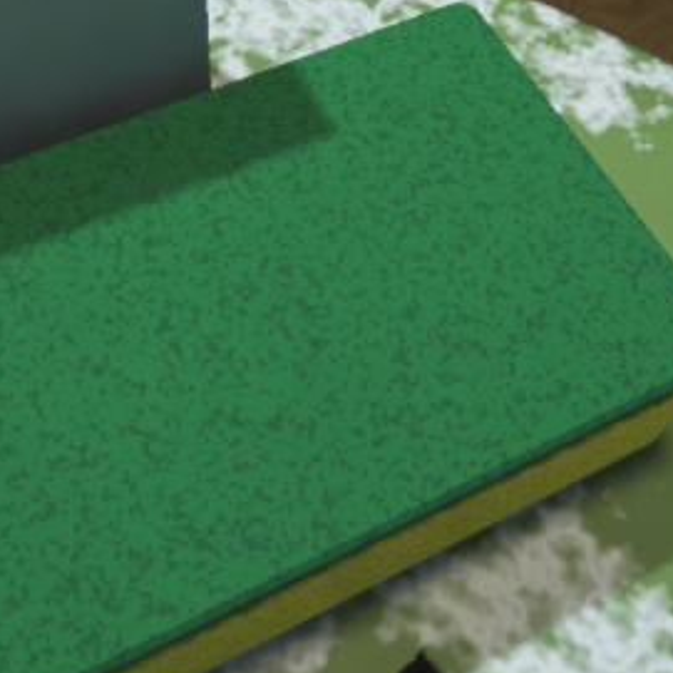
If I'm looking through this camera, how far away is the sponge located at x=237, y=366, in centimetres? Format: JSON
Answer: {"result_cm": 14.4}
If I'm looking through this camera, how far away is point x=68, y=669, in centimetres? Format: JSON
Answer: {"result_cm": 12.5}
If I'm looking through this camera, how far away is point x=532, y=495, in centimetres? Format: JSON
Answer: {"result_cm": 16.7}
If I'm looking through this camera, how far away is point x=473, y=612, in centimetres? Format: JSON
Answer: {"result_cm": 16.7}
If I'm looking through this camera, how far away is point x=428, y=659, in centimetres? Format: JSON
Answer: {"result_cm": 16.4}
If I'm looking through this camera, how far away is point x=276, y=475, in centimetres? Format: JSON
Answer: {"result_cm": 13.7}
